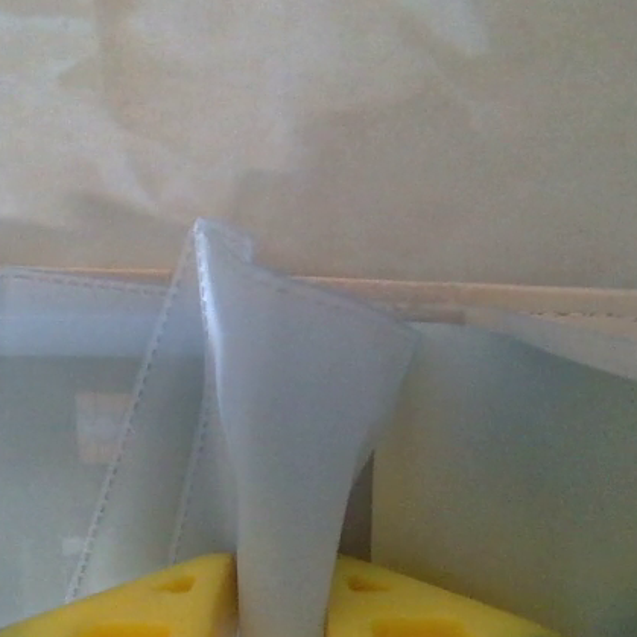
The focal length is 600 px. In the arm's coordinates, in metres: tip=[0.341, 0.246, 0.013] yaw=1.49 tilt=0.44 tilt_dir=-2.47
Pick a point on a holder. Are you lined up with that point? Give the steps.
Holder: pixel (604, 307)
Going straight down, the gripper lands at: (273, 582)
Error right in the picture ≈ 0.044 m
Error up in the picture ≈ 0.043 m
Picture right, in the arm's axes = (cos(yaw), sin(yaw)) = (cos(1.49), sin(1.49)) = (0.081, 0.997)
Picture up, in the arm's axes = (-sin(yaw), cos(yaw)) = (-0.997, 0.081)
Move = error right × picture right + error up × picture up = 0.044 × (0.081, 0.997) + 0.043 × (-0.997, 0.081) = (-0.039, 0.047) m
Goal = tip + move = (0.341, 0.246) + (-0.039, 0.047) = (0.302, 0.293) m
Length of the move = √((-0.039)² + 0.047²) = 0.061 m
Lined up (within 0.02 m)? 0.061 ≥ 0.02, so no
